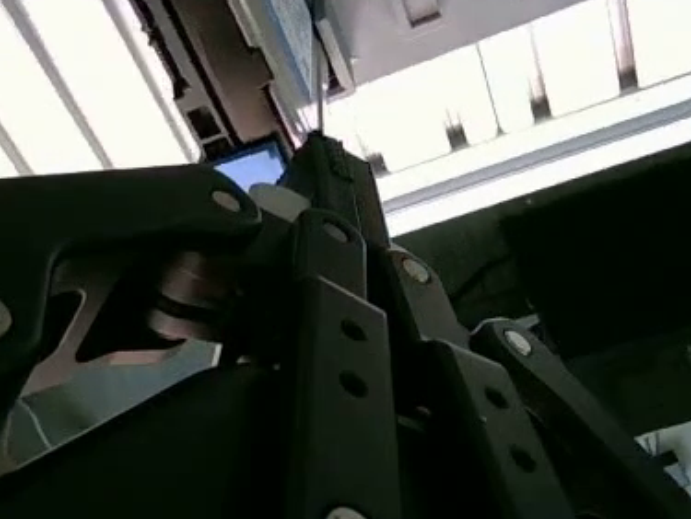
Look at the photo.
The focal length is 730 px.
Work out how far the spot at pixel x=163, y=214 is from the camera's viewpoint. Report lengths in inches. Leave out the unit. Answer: 3.9
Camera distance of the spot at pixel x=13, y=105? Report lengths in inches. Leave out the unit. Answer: 12.6
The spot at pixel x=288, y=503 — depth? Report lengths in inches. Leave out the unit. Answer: 2.6
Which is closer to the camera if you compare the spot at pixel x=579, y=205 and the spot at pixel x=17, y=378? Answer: spot at pixel x=17, y=378
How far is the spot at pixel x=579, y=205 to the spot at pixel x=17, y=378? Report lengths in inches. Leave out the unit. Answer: 52.3
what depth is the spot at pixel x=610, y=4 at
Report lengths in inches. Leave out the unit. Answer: 12.4
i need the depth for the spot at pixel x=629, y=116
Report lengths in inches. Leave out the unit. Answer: 13.7
